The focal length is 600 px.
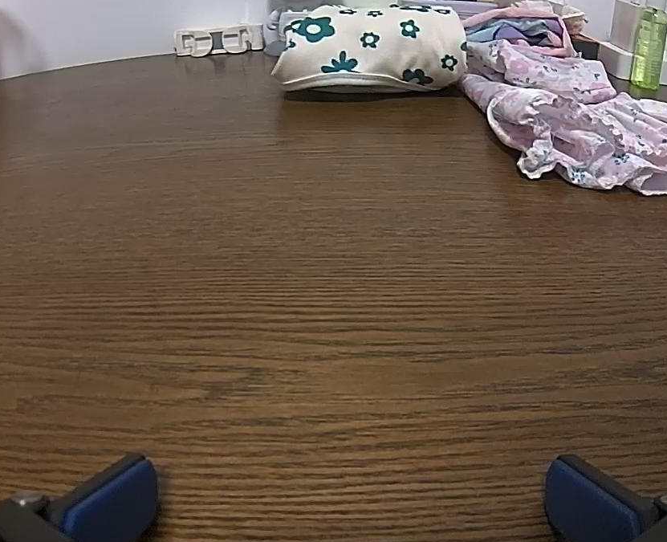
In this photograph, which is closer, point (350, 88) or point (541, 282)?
point (541, 282)

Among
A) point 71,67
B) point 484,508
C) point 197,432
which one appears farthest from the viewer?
point 71,67

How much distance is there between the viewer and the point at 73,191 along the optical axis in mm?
330

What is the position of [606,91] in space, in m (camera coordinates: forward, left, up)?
(0.423, -0.212, 0.145)

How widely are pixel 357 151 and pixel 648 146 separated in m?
0.181

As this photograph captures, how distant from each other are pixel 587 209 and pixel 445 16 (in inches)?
8.72

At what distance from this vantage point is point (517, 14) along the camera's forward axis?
483mm

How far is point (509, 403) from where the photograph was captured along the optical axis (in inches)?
7.09

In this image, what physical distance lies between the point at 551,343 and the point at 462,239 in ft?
0.257

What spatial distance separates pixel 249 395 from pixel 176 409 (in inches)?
0.93

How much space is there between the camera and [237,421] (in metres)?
0.177

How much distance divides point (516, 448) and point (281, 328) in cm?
9.4

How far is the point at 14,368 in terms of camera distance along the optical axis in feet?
0.649

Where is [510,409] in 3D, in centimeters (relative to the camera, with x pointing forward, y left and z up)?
(17.8, -5.5, -4.3)

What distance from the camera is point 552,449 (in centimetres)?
16.4

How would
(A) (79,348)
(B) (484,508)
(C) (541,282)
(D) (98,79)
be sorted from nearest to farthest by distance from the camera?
(B) (484,508) < (A) (79,348) < (C) (541,282) < (D) (98,79)

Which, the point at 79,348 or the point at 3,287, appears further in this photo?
the point at 3,287

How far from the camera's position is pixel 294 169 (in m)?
0.340

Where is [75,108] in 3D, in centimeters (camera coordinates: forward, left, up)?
(49.2, 23.1, 14.9)

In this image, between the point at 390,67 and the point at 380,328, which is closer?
the point at 380,328

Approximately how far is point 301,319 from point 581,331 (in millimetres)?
105

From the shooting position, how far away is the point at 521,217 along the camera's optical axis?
0.947ft

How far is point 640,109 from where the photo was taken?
1.240ft
